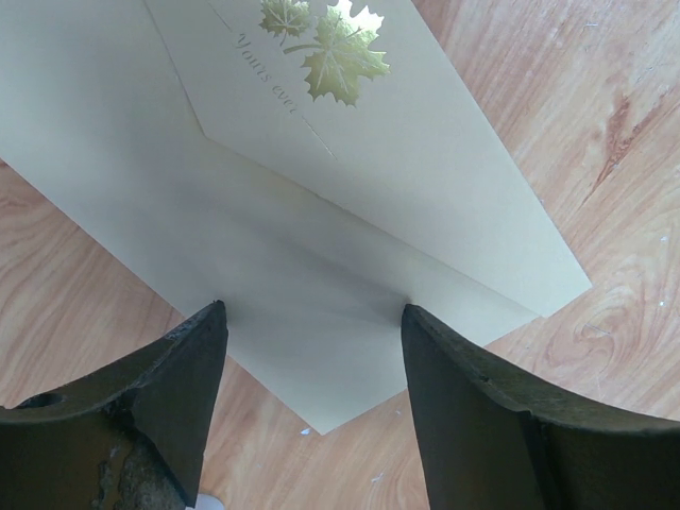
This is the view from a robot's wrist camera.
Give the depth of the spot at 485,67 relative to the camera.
12 centimetres
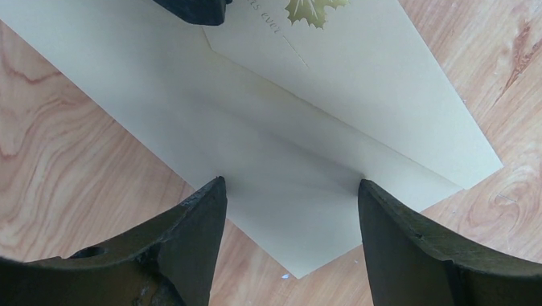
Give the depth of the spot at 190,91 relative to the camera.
13 centimetres
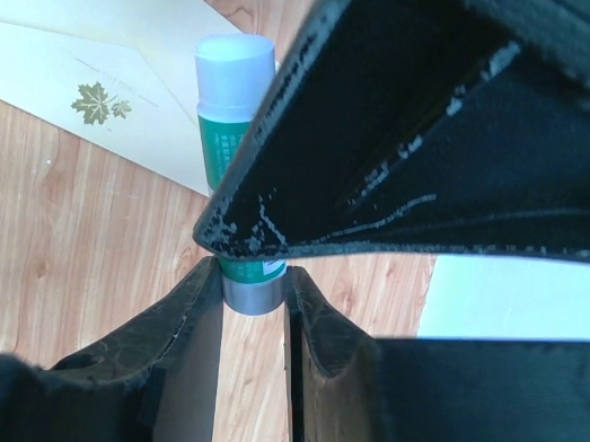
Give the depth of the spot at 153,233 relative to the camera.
32 centimetres
